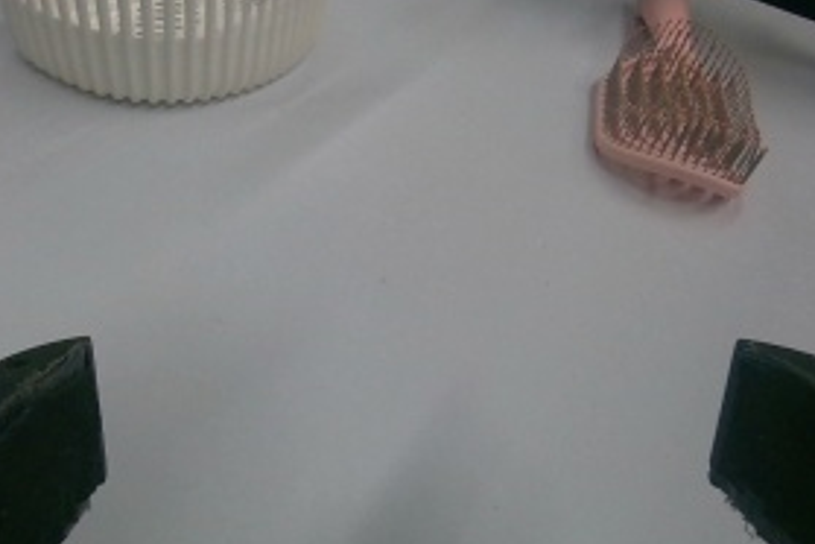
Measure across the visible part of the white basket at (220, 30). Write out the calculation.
Physical size ≈ 12.9 cm
Edge pixels: (13, 35), (316, 35)
Size in pixels = 316 - 13 = 303 px
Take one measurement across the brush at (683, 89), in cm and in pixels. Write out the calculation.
Physical size ≈ 7.8 cm
Edge pixels: (617, 59), (753, 121)
Size in pixels = √((753 - 617)² + (121 - 59)²) = 149 px
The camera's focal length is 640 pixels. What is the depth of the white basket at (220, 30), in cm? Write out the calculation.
Depth = focal length · physical size / size in pixels = 640 · 12.9 / 303 = 27.2 cm
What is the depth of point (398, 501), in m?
0.173
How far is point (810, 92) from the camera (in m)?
0.391
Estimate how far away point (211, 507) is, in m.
0.163
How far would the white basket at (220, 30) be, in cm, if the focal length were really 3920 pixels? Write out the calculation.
Depth = focal length · physical size / size in pixels = 3920 · 12.9 / 303 = 166.9 cm
